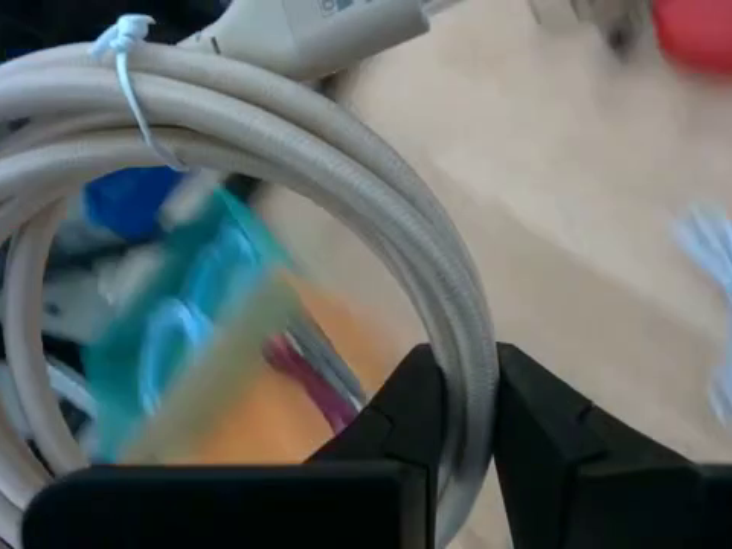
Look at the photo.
What's the distance to the spot at column 690, row 80 from the camera position in inches? Roughly is fine. Return JSON.
=> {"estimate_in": 13}
Now find how far the spot at column 342, row 351 is from the spot at column 459, row 157. Answer in inches. Roughly is fine. Return JSON.
=> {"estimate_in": 8}
So how far away from us is the spot at column 522, row 118 in this picture in inches? Roughly is fine. Return JSON.
=> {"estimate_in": 16}
how far apart the spot at column 702, row 250 and the spot at column 395, row 60
Answer in inches. Roughly is fine. Return JSON.
=> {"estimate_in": 16}
What is the depth value of the spot at column 459, row 157 in inches? Roughly is fine. Return JSON.
=> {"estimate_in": 17}
Can you tell me which is farther away, the spot at column 589, row 446 or the spot at column 342, row 351? Return JSON.
=> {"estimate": "spot at column 342, row 351"}
How far is the spot at column 702, row 250 from where the picture was taken in inches? Roughly is fine. Return JSON.
=> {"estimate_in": 11}
